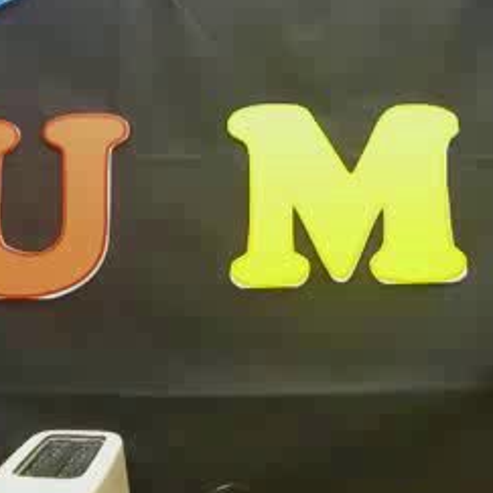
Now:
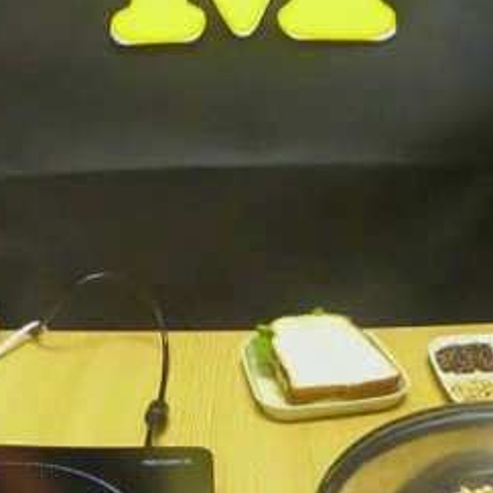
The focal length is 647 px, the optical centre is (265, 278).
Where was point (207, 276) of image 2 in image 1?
[307, 480]
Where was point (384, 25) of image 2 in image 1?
[457, 269]
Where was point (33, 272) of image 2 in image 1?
[162, 477]
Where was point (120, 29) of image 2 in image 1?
[238, 274]
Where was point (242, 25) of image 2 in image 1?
[340, 272]
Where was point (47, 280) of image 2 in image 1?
[177, 484]
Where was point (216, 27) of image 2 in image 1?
[318, 274]
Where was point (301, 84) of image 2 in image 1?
[388, 318]
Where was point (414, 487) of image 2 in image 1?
out of view
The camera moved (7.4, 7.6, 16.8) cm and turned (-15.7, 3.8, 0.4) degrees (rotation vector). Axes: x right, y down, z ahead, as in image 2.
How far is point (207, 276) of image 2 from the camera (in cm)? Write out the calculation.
In image 1: (307, 480)
Lens distortion: too large to triangulate
Depth ~ 78.6 cm
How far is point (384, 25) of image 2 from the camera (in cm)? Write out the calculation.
In image 1: (457, 269)
Lens distortion: too large to triangulate
Depth ~ 73.0 cm
